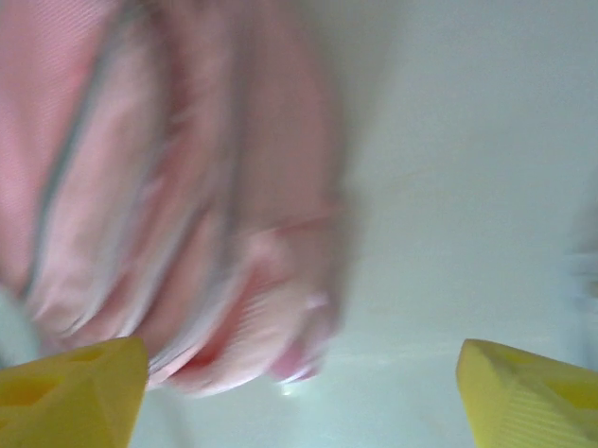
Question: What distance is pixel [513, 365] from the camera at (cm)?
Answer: 7.6cm, roughly.

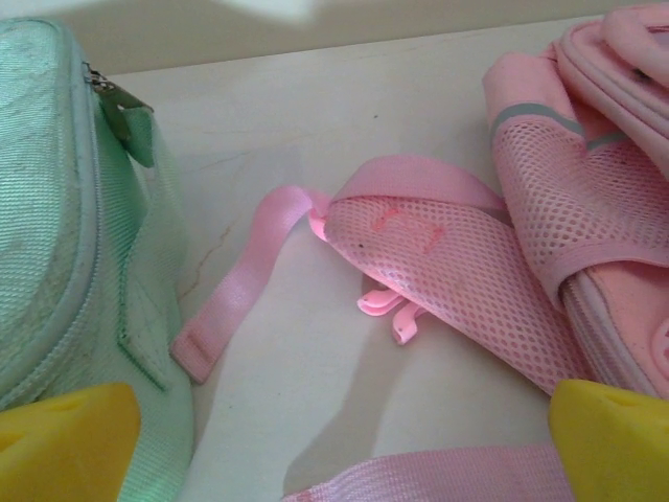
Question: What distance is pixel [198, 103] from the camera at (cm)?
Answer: 34.1cm, roughly.

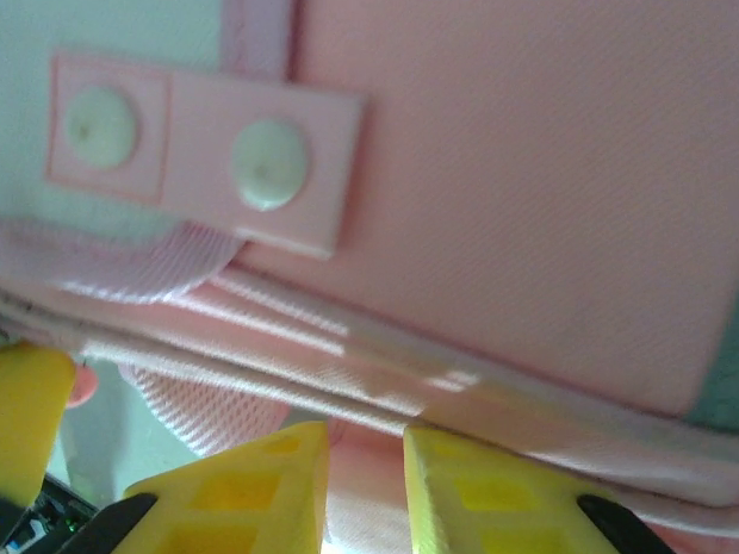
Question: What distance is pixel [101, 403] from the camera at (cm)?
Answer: 32.4cm, roughly.

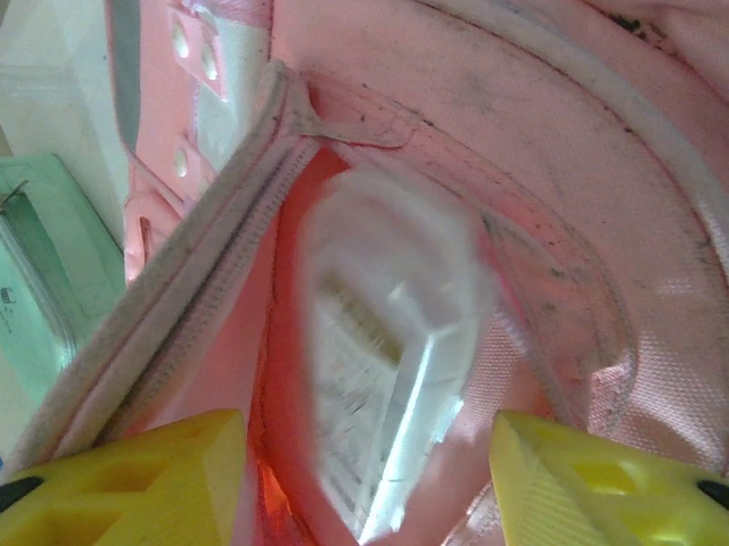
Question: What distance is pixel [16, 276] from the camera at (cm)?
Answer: 41.5cm, roughly.

